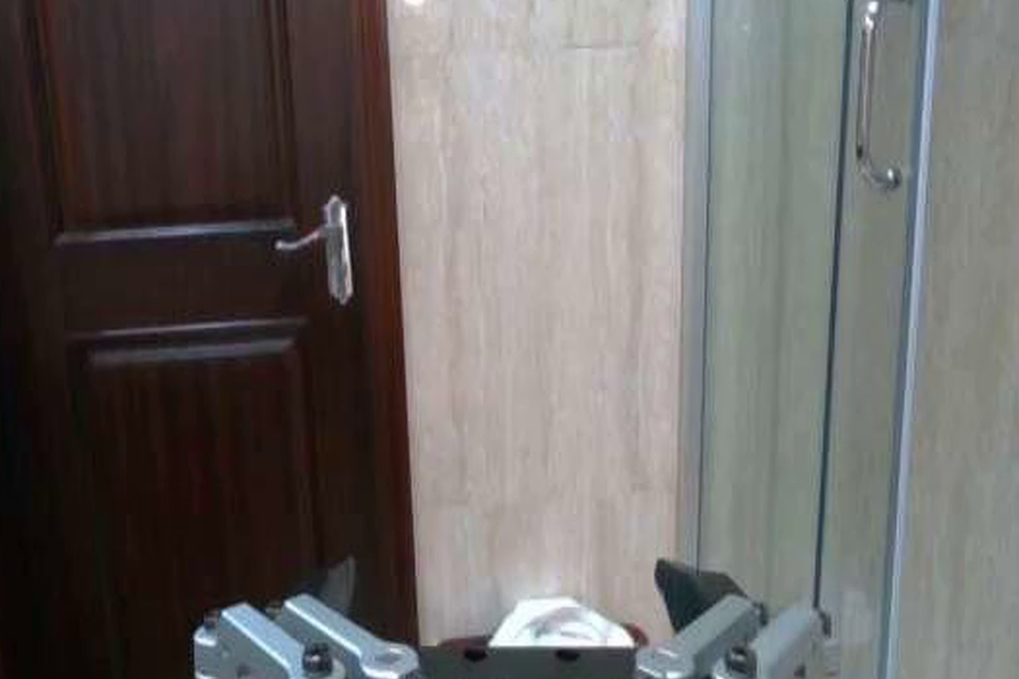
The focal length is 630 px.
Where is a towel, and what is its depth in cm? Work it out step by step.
Location: (558, 623)
Opposite edges: (501, 623), (620, 623)
Size in pixels = 620 - 501 = 119 px
Real size ~ 21.1 cm
Depth = focal length * real size / size in pixels = 630 * 21.1 / 119 = 111.7 cm
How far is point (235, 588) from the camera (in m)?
1.252
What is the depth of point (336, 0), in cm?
111.6
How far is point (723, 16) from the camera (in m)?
1.023
